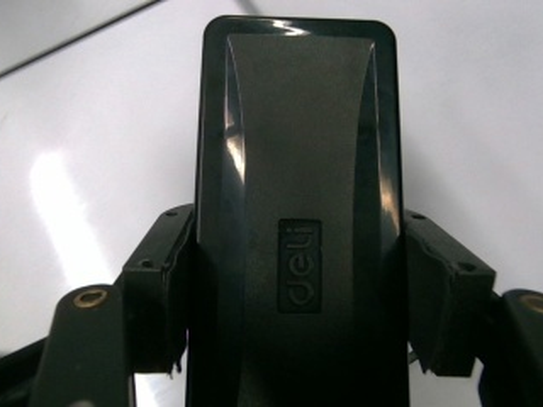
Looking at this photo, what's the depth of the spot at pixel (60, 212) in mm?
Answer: 154 millimetres.
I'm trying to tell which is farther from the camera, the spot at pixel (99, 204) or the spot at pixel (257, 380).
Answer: The spot at pixel (99, 204).
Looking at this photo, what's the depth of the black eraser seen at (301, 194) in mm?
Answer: 77 millimetres.
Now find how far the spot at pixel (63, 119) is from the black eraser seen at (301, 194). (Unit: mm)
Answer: 142 millimetres.
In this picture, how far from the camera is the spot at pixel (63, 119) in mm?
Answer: 167 millimetres.
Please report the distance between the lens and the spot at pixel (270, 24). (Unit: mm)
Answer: 83 millimetres.
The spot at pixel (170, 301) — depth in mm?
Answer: 62 millimetres.
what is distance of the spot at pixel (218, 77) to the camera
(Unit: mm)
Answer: 81 millimetres.
